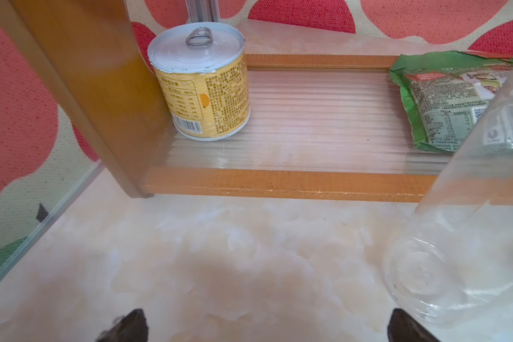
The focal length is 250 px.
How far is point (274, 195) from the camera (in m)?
0.18
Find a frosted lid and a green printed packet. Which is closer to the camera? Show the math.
Frosted lid: pixel (198, 47), depth ≈ 19.0 cm
Green printed packet: pixel (450, 83), depth ≈ 22.1 cm
Depths: 19.0 < 22.1
Answer: frosted lid
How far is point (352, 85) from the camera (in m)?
0.29
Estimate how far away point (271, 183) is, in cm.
18.2
